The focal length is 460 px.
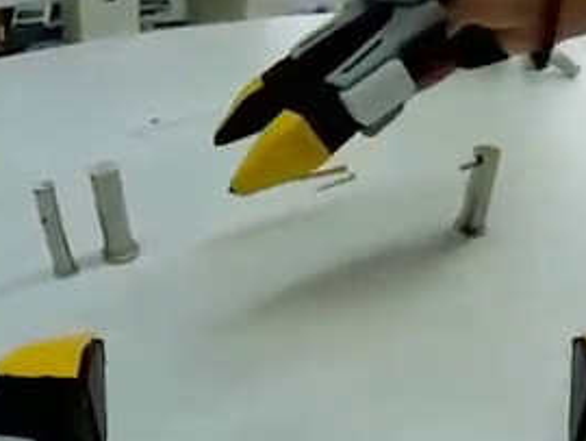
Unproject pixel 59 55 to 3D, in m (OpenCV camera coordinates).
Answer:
(-0.489, -0.317, 0.814)

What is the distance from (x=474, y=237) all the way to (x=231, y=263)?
0.176m

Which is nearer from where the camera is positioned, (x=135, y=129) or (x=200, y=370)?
(x=200, y=370)

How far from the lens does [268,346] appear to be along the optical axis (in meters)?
0.238

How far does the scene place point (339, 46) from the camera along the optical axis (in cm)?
24.5

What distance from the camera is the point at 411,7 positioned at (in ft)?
0.667

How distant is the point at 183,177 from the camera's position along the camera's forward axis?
0.395 meters

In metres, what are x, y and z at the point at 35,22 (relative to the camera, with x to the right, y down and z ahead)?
(-2.524, -1.759, 3.609)

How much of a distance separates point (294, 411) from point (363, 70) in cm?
16.4

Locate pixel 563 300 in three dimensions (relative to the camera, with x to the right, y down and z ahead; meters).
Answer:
(0.171, 0.058, 0.258)

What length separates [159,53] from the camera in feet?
2.668

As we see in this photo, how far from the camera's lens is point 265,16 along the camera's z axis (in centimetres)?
313.0

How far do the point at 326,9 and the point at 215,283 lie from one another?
354.5 centimetres

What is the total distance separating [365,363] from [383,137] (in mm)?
303

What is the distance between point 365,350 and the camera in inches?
9.28

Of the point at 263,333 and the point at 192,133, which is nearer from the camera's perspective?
the point at 263,333

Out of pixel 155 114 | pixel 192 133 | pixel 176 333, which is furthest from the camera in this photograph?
pixel 155 114

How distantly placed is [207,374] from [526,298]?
0.195 metres

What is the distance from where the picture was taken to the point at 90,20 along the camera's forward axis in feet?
8.108

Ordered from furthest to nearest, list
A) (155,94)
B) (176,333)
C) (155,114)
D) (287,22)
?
(287,22)
(155,94)
(155,114)
(176,333)

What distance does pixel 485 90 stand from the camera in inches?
25.94

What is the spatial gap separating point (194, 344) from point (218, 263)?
0.070 metres

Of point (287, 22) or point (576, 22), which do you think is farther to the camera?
point (287, 22)
